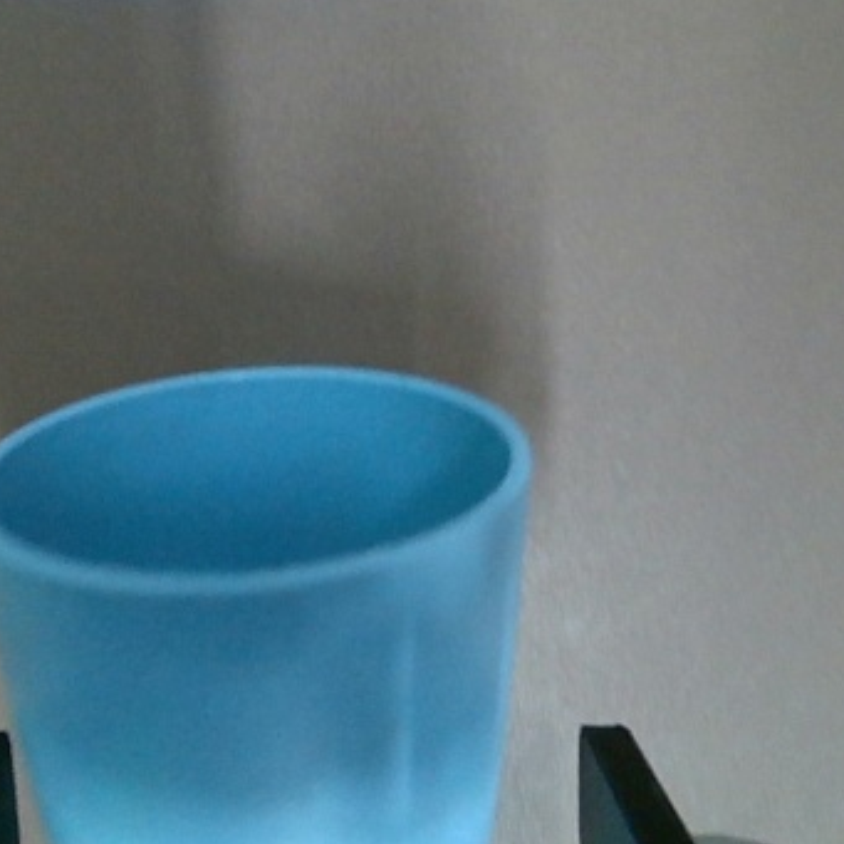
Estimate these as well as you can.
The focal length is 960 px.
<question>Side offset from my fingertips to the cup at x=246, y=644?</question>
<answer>Left by 3 millimeters</answer>
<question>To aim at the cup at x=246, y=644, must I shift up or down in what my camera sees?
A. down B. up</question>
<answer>B</answer>
